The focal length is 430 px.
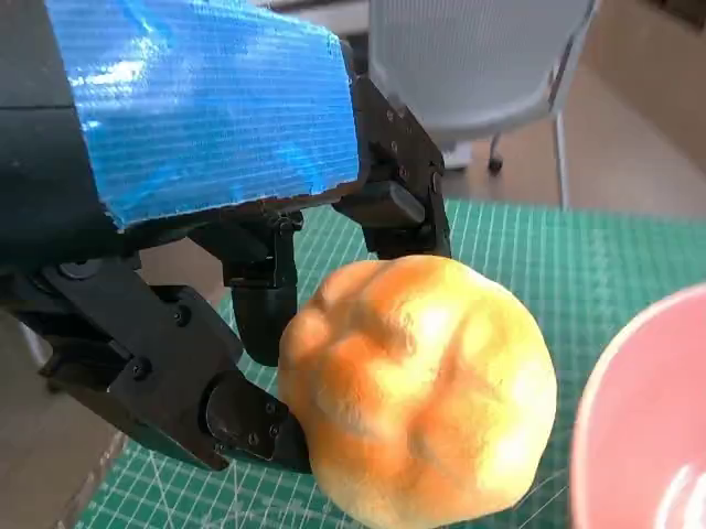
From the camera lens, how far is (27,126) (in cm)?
5.0

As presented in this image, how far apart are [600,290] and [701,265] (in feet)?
0.241

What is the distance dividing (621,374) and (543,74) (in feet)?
2.518

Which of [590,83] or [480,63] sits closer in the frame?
[480,63]

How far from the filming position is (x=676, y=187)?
4.330ft

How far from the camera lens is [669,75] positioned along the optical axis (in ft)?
5.957

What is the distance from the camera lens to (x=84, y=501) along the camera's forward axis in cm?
22.9

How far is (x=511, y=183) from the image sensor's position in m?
1.330

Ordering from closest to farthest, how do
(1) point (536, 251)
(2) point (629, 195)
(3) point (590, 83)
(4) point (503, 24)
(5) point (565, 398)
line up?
(5) point (565, 398) → (1) point (536, 251) → (4) point (503, 24) → (2) point (629, 195) → (3) point (590, 83)

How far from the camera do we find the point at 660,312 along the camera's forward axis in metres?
0.163

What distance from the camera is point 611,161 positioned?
1.436 metres

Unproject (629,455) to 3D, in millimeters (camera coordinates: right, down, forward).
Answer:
(116, 79, 179)

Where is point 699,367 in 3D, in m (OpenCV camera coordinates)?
(0.146, 0.042, 0.180)

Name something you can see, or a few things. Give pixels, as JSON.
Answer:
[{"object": "bun", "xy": [425, 386]}]

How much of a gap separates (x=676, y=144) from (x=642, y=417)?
170.1 cm

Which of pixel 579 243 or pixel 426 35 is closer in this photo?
pixel 579 243

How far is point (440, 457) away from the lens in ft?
0.288
